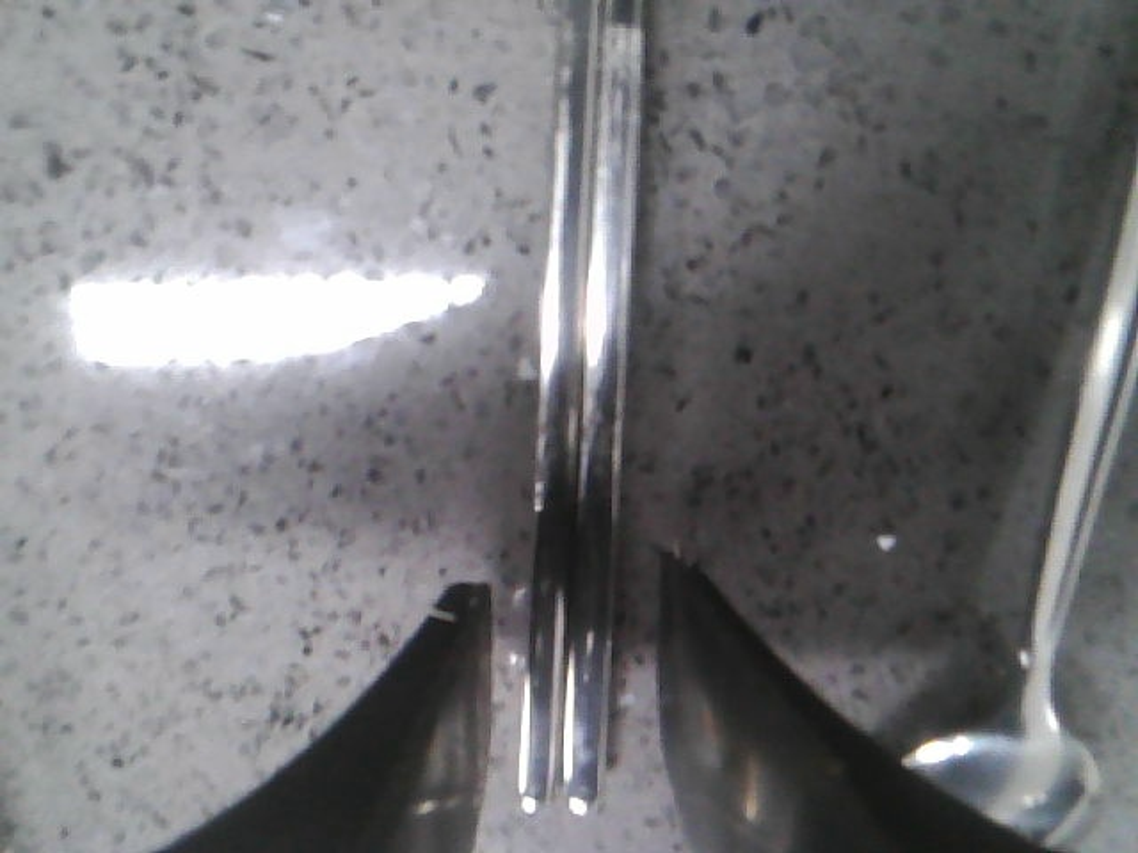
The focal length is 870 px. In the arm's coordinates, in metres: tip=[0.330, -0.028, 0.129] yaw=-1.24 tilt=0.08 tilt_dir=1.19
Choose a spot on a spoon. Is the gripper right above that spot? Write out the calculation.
Spoon: at (1021, 768)
Where the gripper would land: (590, 588)
Error right in the image ≈ 0.066 m
Error up in the image ≈ -0.032 m
Image right, in the arm's axes = (cos(yaw), sin(yaw)) = (cos(-1.24), sin(-1.24)) = (0.325, -0.946)
Image up, in the arm's axes = (-sin(yaw), cos(yaw)) = (0.946, 0.325)
Move = error right × image right + error up × image up = 0.066 × (0.325, -0.946) + (-0.032) × (0.946, 0.325) = (-0.009, -0.073) m
Goal = tip + move = (0.330, -0.028) + (-0.009, -0.073) = (0.321, -0.101) m
Distance to move = √((-0.009)² + (-0.073)²) = 0.074 m
Lined up (within 0.02 m)? 0.074 ≥ 0.02, so no
